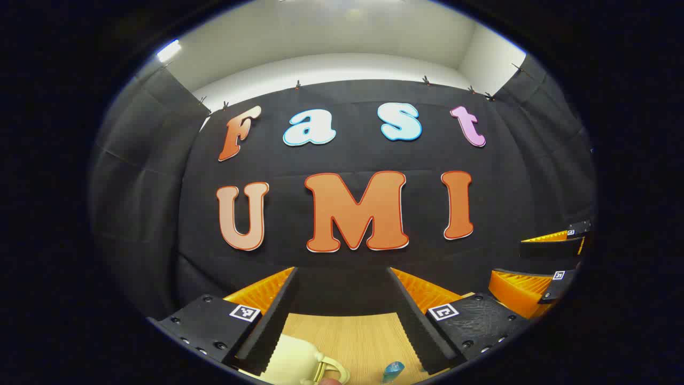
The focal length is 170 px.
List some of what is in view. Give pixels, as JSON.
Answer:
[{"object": "small blue skin care bottle", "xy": [392, 370]}, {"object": "wooden desk", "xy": [347, 337]}, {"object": "cream-coloured suitcase", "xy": [291, 363]}]

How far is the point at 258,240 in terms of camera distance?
0.286m

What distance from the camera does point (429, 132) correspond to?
1.007ft

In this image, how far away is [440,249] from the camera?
25.3 centimetres

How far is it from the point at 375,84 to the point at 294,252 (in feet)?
1.600

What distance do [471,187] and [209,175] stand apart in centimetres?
59.8

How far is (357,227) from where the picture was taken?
0.275 m

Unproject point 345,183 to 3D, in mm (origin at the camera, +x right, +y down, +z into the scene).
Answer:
(7, -23, 294)

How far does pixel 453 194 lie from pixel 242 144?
0.472m

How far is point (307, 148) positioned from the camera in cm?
31.8

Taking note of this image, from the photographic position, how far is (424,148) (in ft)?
0.980

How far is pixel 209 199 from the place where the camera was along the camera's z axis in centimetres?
32.1

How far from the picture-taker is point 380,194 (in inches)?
11.18

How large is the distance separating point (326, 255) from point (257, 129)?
0.356 m

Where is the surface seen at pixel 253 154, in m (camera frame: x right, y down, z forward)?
(-0.192, -0.101, 0.331)
